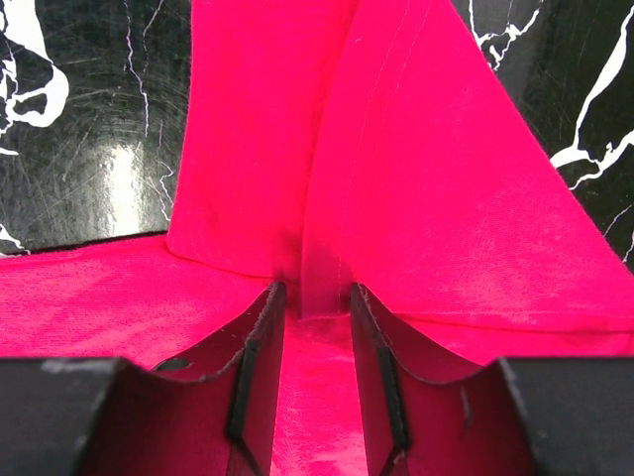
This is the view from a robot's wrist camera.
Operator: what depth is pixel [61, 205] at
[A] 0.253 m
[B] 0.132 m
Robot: [B] 0.132 m
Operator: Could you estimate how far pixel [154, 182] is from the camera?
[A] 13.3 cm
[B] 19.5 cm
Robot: [A] 13.3 cm
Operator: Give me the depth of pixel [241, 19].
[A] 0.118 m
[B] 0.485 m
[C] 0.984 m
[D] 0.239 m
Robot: [A] 0.118 m
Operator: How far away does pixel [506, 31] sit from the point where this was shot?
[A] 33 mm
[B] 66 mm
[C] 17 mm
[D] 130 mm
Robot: [D] 130 mm
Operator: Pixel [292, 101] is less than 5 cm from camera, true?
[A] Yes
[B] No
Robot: [B] No
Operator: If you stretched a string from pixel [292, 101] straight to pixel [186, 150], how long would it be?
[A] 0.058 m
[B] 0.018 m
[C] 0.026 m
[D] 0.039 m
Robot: [D] 0.039 m
